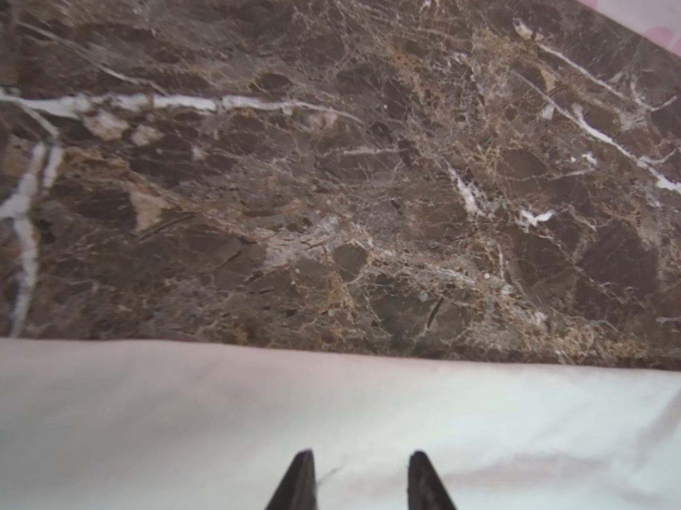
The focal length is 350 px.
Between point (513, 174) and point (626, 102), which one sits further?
point (626, 102)

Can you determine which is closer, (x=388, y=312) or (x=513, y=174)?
(x=388, y=312)

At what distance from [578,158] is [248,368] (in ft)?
0.77

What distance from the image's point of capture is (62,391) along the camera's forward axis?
12.1 cm

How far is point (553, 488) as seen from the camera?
16.1cm

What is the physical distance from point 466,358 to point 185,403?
0.410 feet

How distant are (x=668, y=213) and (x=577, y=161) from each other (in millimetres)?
89

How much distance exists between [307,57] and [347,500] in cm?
18.9

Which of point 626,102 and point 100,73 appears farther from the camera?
point 626,102

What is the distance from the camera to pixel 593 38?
0.26 m

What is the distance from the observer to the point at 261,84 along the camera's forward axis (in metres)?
0.17

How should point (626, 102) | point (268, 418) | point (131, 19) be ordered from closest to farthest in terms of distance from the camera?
point (268, 418), point (131, 19), point (626, 102)

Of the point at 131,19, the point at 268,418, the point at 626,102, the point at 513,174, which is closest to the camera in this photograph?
the point at 268,418

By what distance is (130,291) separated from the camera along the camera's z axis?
0.13 m

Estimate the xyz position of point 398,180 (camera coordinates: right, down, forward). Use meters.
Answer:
(0.030, -0.035, 0.178)

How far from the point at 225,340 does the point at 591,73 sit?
29.3 cm

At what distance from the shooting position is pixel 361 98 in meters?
0.18

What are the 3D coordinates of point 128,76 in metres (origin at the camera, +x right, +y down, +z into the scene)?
(-0.085, -0.068, 0.151)

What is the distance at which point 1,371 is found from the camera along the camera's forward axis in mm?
118

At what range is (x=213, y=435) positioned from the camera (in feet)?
0.42

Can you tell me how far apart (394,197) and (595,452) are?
0.543 ft

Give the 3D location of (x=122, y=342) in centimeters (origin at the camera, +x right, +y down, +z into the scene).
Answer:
(-7.7, 3.0, 12.9)

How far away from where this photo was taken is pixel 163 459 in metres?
0.12
